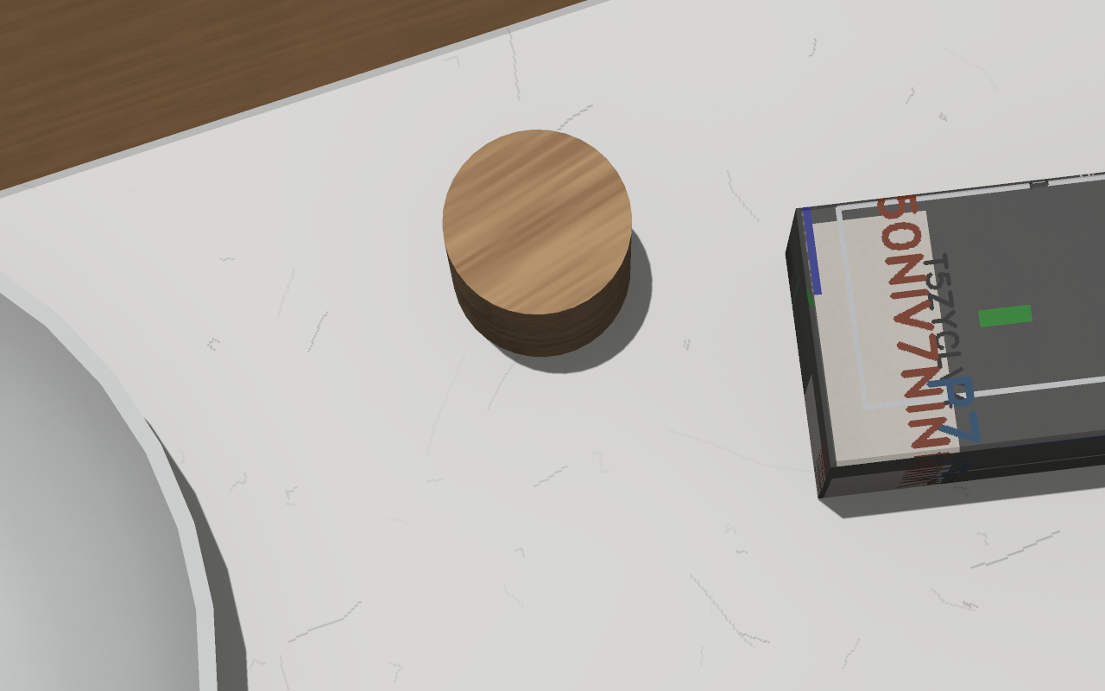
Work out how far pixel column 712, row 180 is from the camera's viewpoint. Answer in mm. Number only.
627
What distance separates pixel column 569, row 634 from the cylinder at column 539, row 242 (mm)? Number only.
74
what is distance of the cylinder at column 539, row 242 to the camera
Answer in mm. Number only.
586
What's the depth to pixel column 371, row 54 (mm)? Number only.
1340
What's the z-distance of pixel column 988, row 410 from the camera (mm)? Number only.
580
